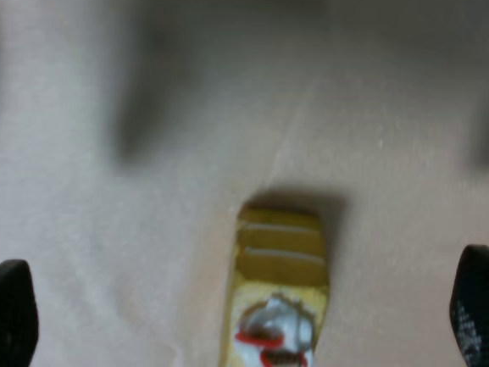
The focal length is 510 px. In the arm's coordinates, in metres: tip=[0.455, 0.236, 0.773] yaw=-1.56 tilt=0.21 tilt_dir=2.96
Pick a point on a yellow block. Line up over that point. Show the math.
Yellow block: at (280, 258)
Spot straight below the gripper: (237, 240)
Offset right in the picture ≈ 0.012 m
Offset up in the picture ≈ -0.005 m
Picture right, in the arm's axes = (cos(yaw), sin(yaw)) = (cos(-1.56), sin(-1.56)) = (0.011, -1.000)
Picture up, in the arm's axes = (-sin(yaw), cos(yaw)) = (1.000, 0.011)
Move = offset right · picture right + offset up · picture up = 0.012 · (0.011, -1.000) + (-0.005) · (1.000, 0.011) = (-0.005, -0.012) m
New position = tip + move = (0.455, 0.236) + (-0.005, -0.012) = (0.450, 0.224) m
Distance to move = √((-0.005)² + (-0.012)²) = 0.013 m
Lined up before the move (within 0.02 m)? 0.013 < 0.02, so yes
